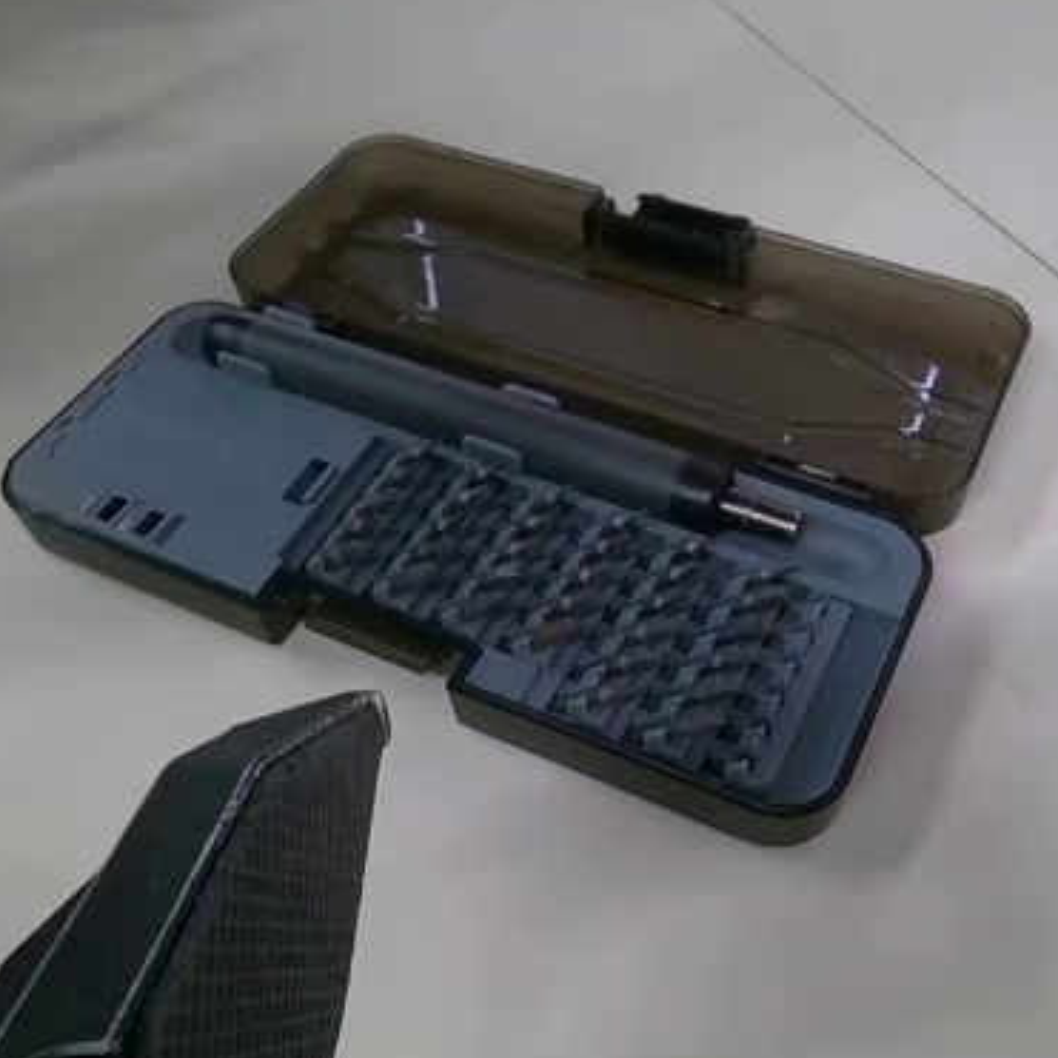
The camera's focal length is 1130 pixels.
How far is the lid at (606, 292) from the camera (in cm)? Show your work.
Actual size ≈ 20.6 cm
Opposite edges: (304, 190), (990, 423)
Apparent size = √((990 − 304)² + (423 − 190)²) = 724 px
Distance from the camera = focal length × actual size ÷ apparent size = 1130 × 20.6 ÷ 724 = 32.2 cm
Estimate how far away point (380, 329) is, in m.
0.297
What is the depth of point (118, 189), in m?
0.350
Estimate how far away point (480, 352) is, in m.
0.301
